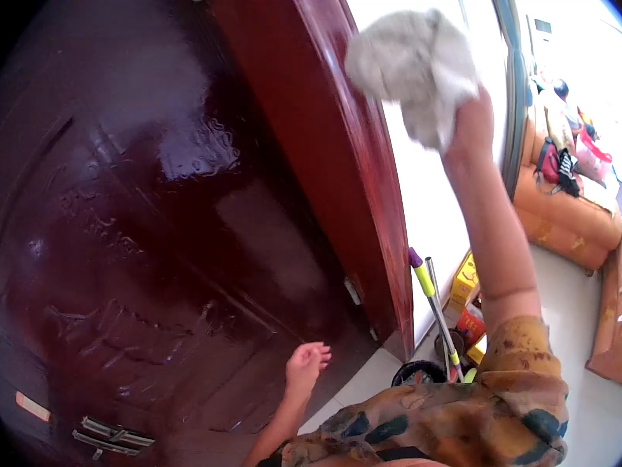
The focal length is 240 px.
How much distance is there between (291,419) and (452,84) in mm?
500

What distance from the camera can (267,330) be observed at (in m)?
0.600

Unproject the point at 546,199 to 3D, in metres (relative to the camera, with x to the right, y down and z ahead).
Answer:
(1.340, -0.221, 0.851)

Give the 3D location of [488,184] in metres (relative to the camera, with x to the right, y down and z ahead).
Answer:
(0.169, -0.050, 0.179)

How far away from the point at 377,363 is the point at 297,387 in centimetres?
114.7

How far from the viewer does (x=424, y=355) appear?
1.156 metres

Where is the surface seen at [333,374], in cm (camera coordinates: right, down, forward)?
(10.8, 73.9, 110.2)

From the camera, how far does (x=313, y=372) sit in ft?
1.282

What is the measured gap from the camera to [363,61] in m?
0.154

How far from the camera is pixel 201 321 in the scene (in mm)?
453

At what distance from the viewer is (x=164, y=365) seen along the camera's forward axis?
412mm

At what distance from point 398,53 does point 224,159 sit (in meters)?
0.315

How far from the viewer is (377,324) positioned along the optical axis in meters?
1.083

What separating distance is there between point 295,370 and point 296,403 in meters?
0.064

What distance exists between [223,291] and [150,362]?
0.252m

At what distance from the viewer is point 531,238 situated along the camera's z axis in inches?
37.67

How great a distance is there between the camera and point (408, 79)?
0.507ft
